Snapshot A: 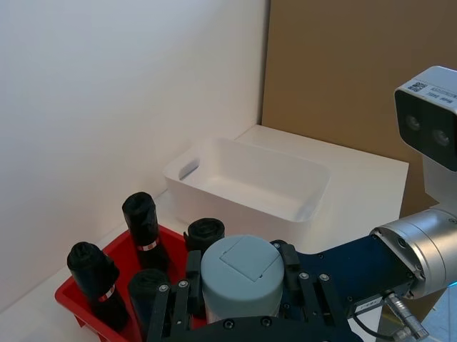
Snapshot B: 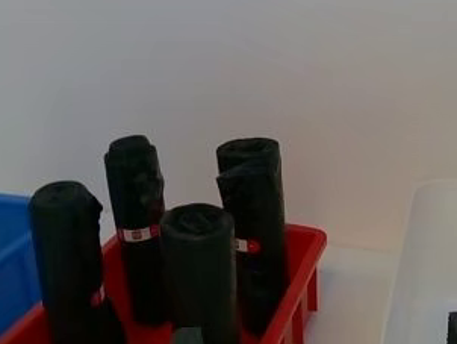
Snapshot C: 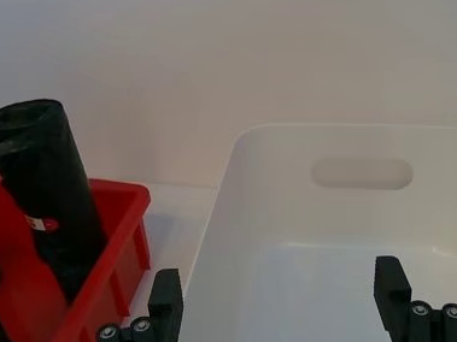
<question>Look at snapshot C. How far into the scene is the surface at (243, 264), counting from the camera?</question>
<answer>around 14.8 inches</answer>
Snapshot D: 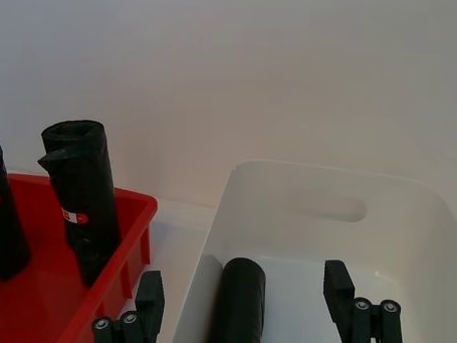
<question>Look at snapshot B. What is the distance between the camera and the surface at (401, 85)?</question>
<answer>around 20.7 inches</answer>
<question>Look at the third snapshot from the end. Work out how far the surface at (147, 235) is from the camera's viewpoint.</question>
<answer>around 19.1 inches</answer>
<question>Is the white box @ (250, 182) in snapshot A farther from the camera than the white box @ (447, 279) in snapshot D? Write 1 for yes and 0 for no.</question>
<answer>1</answer>
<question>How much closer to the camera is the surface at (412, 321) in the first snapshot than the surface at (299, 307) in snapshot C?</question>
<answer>6.8 inches</answer>
